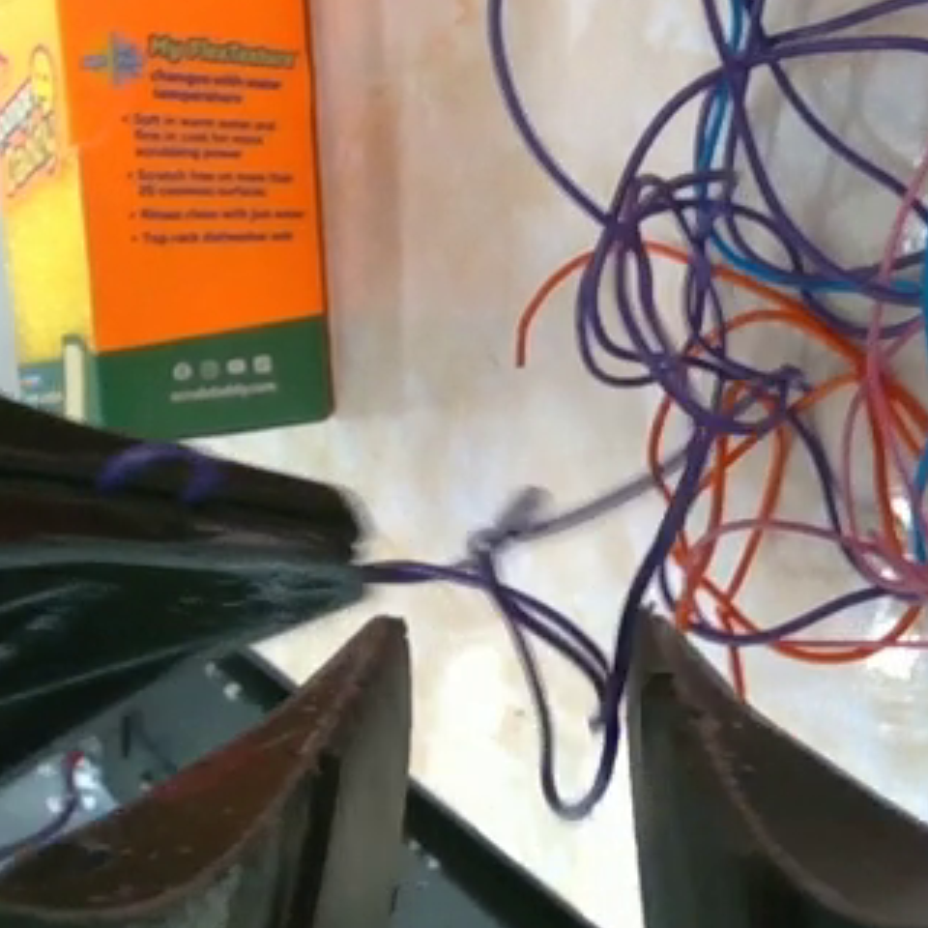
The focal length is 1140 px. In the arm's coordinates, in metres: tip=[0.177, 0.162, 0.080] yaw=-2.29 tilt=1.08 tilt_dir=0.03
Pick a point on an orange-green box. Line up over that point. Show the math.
Orange-green box: pixel (152, 94)
Where the gripper would land: (852, 558)
Gap right in the image ≈ -0.175 m
Gap up in the image ≈ 0.092 m
Image right, in the arm's axes = (cos(yaw), sin(yaw)) = (cos(-2.29), sin(-2.29)) = (-0.659, -0.752)
Image up, in the arm's axes = (-sin(yaw), cos(yaw)) = (0.752, -0.659)
Move = gap right * image right + gap up * image up = -0.175 * (-0.659, -0.752) + 0.092 * (0.752, -0.659) = (0.185, 0.071) m
Target = tip + move = (0.177, 0.162) + (0.185, 0.071) = (0.362, 0.233) m
Length of the move = sqrt(0.185^2 + 0.071^2) = 0.198 m
Lined up before moving (within 0.02 m)? 0.198 >= 0.02, so no
